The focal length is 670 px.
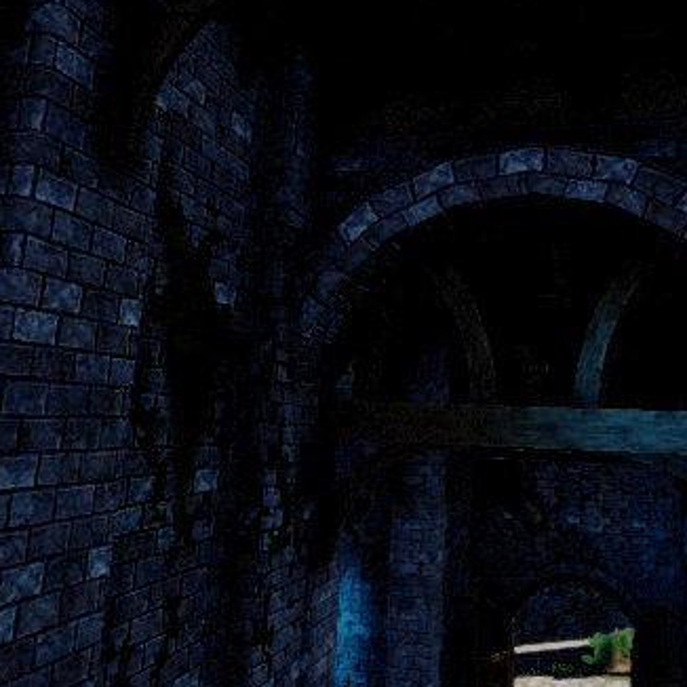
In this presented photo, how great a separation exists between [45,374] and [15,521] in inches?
29.5

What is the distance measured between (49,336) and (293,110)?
3.69 m

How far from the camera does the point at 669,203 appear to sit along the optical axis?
538 cm

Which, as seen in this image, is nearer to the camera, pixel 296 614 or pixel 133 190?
pixel 133 190

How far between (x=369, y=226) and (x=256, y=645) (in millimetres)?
3822

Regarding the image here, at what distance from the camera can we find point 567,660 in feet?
69.4

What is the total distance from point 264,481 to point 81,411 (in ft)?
7.91

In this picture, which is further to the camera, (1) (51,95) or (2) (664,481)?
(2) (664,481)

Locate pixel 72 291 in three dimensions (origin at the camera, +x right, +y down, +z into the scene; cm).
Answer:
(-148, -31, 409)

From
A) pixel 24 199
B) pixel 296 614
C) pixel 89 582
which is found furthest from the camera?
pixel 296 614

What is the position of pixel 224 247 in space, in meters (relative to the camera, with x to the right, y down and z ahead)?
(-0.98, -0.85, 6.04)

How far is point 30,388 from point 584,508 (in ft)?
41.8

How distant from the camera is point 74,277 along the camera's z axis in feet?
13.4

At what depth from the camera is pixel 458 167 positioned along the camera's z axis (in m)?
6.14

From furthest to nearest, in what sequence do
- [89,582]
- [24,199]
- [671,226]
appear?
1. [671,226]
2. [89,582]
3. [24,199]

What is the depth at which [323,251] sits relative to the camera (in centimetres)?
656

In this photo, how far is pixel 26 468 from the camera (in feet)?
12.7

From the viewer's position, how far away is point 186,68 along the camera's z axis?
214 inches

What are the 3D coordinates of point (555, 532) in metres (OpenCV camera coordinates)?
(4.61, 4.02, 14.29)

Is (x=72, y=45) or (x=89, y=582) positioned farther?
(x=89, y=582)

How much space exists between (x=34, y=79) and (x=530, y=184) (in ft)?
12.8

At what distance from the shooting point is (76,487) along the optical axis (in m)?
4.19

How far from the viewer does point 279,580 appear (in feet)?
21.4
